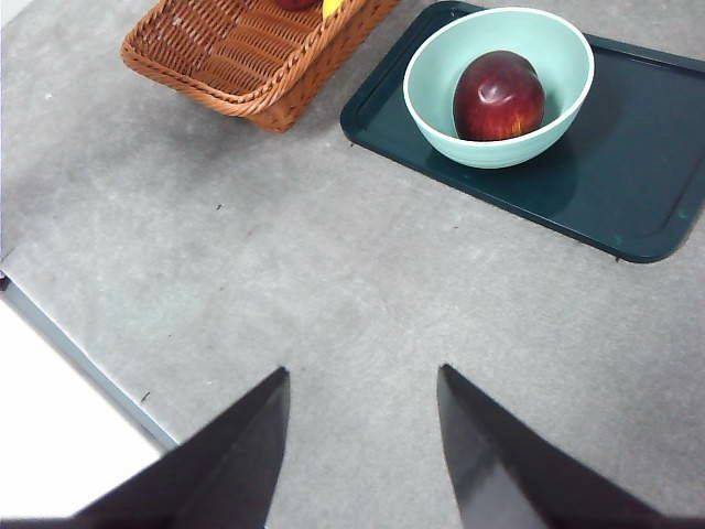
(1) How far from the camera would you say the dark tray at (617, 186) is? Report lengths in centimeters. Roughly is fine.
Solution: Estimated at 33 cm.
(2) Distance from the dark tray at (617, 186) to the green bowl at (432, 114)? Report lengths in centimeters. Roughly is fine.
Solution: I get 13 cm.
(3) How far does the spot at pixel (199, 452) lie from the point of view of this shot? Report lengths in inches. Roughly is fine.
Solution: Roughly 3 in from the viewpoint.
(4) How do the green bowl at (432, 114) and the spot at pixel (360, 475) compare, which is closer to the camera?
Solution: The spot at pixel (360, 475) is the nearer one.
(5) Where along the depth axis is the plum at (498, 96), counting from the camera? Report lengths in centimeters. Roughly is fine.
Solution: Roughly 32 cm from the viewpoint.
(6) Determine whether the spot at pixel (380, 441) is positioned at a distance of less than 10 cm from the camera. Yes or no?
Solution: no
